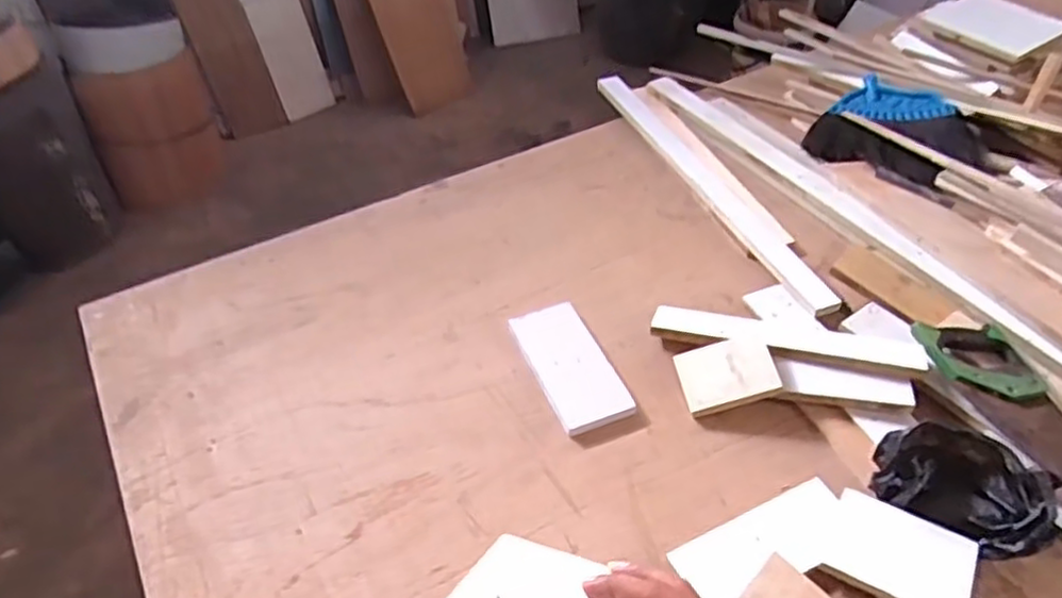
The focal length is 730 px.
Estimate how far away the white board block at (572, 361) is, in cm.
105.9
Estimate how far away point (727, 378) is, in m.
1.010
